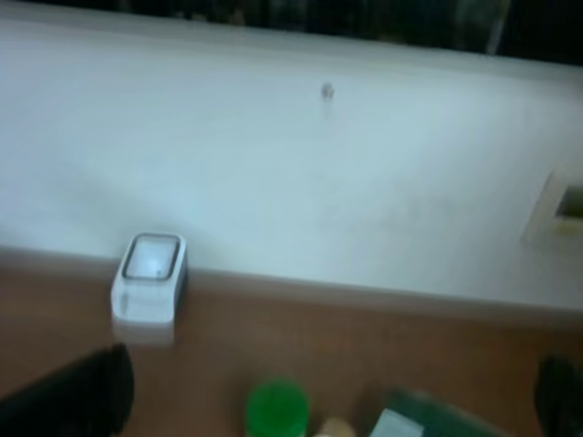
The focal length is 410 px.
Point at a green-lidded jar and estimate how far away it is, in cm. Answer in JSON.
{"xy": [278, 408], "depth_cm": 42.7}
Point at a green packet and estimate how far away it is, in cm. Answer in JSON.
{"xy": [422, 426], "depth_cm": 44.9}
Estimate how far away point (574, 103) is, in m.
0.553
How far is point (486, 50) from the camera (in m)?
0.546
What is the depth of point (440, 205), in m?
0.642
